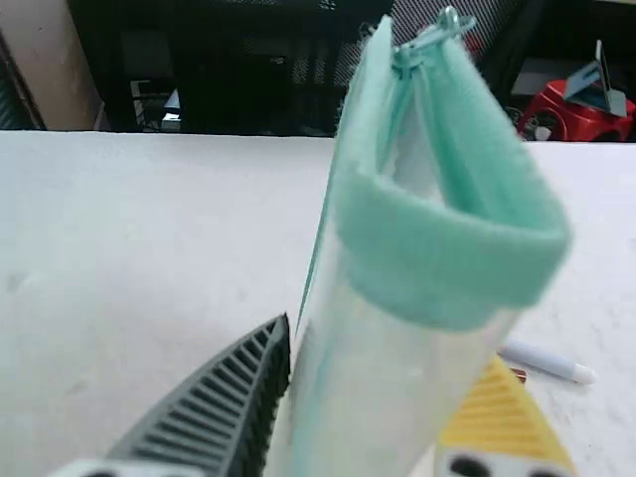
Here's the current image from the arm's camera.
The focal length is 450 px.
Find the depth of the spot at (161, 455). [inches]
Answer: roughly 3.0 inches
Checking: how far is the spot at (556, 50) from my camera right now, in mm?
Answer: roughly 1533 millimeters
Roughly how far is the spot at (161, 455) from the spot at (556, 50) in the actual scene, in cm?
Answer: roughly 181.1 centimeters
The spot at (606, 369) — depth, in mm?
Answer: roughly 310 millimeters
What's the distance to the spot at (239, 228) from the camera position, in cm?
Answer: roughly 38.1 centimeters
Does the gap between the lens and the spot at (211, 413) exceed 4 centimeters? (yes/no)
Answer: yes
